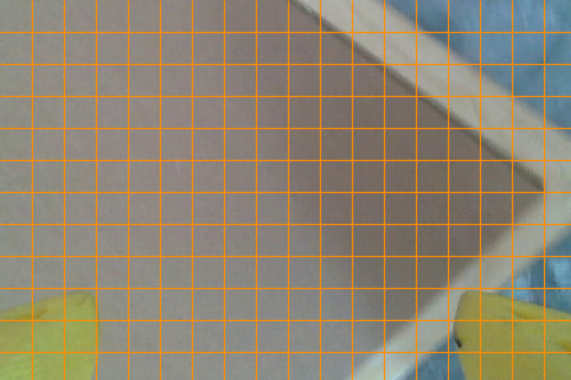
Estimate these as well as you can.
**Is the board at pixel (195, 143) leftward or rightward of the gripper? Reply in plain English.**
Confirmed: left.

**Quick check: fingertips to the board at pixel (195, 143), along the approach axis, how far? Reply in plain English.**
Around 10.0 centimetres forward.

